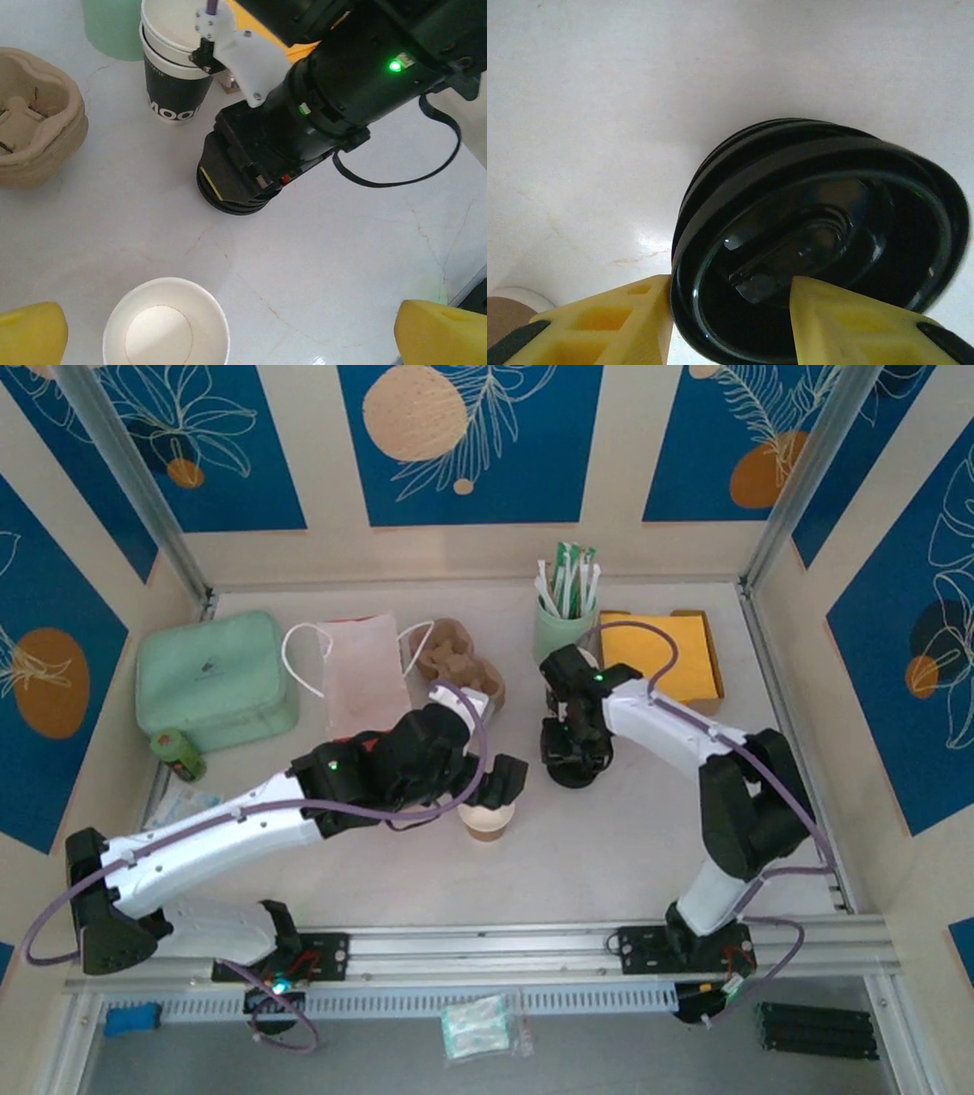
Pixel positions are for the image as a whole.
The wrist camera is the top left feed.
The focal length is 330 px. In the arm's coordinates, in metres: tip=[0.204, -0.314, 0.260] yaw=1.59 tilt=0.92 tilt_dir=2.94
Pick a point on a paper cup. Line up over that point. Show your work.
Paper cup: at (165, 339)
Spot straight below the gripper: (158, 342)
Offset right in the image: about 0.006 m
Offset up in the image: about 0.003 m
Image right, in the arm's axes = (cos(yaw), sin(yaw)) = (cos(1.59), sin(1.59)) = (-0.019, 1.000)
Image up, in the arm's axes = (-sin(yaw), cos(yaw)) = (-1.000, -0.019)
Move = offset right * image right + offset up * image up = 0.006 * (-0.019, 1.000) + 0.003 * (-1.000, -0.019) = (-0.003, 0.006) m
Goal = tip + move = (0.204, -0.314) + (-0.003, 0.006) = (0.201, -0.308) m
Length of the move = sqrt((-0.003)^2 + 0.006^2) = 0.007 m
Lined up before moving (within 0.02 m)? 0.007 < 0.02, so yes
